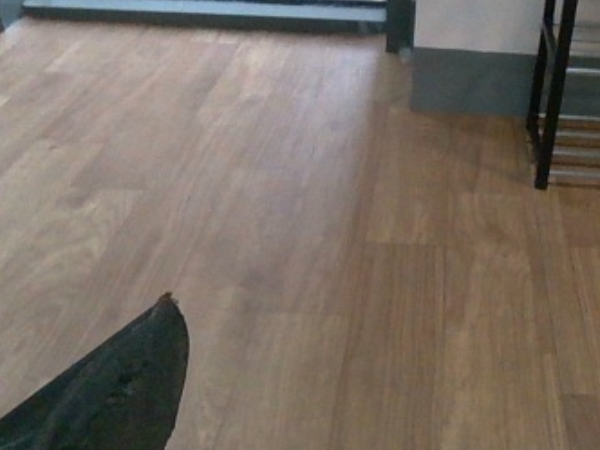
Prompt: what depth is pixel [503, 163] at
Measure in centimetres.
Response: ~106.4 cm

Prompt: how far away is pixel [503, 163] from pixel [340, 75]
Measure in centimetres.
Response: ~42.4 cm

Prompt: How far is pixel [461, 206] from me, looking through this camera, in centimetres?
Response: ~97.6 cm

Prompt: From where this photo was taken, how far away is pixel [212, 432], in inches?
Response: ~28.0 in

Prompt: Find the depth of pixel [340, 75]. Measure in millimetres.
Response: ~1363 mm

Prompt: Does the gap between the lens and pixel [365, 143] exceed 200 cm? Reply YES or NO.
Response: NO

